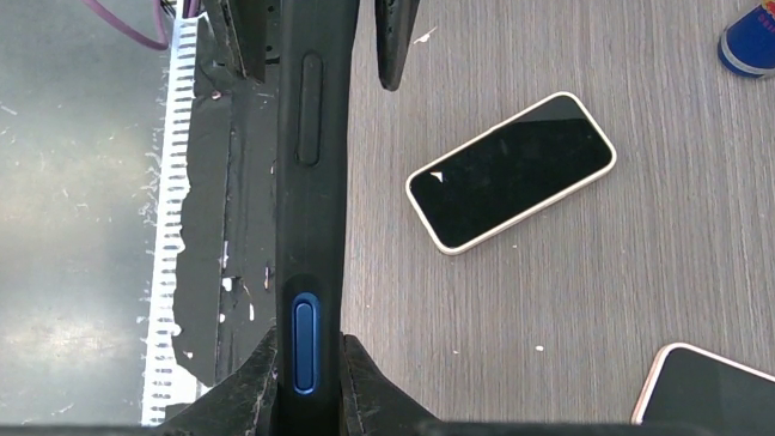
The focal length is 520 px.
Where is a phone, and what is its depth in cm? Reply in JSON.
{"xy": [543, 152], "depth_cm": 40.3}
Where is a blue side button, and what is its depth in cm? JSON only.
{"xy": [304, 304], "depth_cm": 9.3}
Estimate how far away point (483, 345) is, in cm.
40.2
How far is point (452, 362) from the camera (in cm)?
40.5
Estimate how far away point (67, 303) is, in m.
0.485
